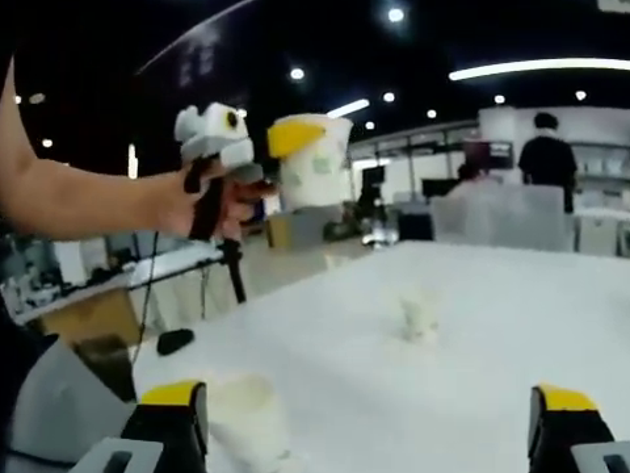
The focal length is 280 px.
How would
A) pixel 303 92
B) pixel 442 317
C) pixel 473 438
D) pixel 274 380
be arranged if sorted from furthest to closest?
pixel 303 92, pixel 442 317, pixel 274 380, pixel 473 438

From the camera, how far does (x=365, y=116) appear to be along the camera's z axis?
227.70 inches

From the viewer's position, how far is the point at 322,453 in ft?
0.744

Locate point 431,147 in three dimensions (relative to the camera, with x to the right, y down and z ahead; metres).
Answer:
(2.484, -2.029, 5.561)

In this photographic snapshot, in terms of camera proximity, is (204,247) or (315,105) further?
(315,105)

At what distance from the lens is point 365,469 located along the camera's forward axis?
19.5 cm

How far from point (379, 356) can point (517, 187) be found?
37.52 inches

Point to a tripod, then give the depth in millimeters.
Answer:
(231, 268), 865 millimeters

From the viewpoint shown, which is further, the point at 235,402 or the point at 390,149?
the point at 390,149

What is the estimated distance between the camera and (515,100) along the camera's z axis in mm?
3626

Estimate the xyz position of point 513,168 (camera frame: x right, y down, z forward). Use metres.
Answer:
(2.155, -0.828, 2.452)

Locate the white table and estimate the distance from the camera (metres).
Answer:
[483, 380], 0.279 metres

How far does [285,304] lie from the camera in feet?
2.284

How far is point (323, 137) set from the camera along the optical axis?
239mm

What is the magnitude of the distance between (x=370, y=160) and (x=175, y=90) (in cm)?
581.4

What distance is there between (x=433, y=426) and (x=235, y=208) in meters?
0.343

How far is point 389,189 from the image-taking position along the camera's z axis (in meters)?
6.040

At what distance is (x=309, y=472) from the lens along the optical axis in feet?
0.666

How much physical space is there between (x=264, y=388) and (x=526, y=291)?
62.1 centimetres
